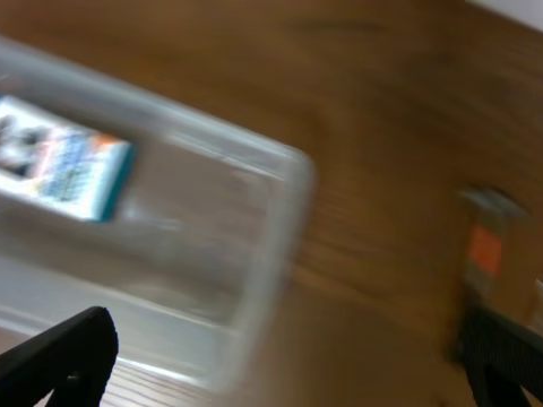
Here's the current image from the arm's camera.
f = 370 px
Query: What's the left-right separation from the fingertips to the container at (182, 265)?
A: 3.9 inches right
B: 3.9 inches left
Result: B
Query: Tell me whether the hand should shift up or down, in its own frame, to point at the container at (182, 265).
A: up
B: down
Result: B
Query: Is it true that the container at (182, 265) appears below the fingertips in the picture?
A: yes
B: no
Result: B
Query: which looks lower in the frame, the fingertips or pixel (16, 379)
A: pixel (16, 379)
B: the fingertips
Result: A
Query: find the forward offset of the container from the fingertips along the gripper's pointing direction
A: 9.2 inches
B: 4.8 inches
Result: A
